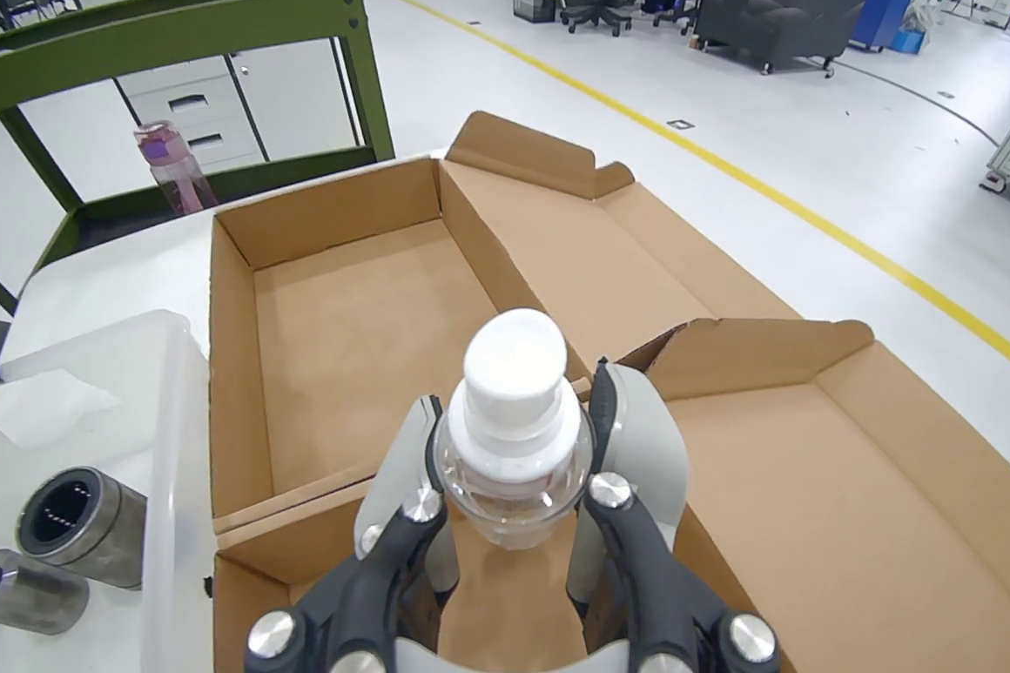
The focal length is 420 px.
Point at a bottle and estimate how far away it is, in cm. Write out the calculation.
Position in the image: (175, 167)
Endpoints: (155, 178), (194, 157)
Size in pixels = √((194 − 155)² + (178 − 157)²) = 44 px
Real size ≈ 7.2 cm
Distance from the camera = focal length × real size / size in pixels = 420 × 7.2 / 44 = 68.7 cm
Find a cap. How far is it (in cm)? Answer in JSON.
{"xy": [512, 410], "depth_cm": 7.9}
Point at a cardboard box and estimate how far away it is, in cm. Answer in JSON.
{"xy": [930, 602], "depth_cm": 20.4}
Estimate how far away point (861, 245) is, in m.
1.512
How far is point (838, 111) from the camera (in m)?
2.422
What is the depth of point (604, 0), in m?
3.355
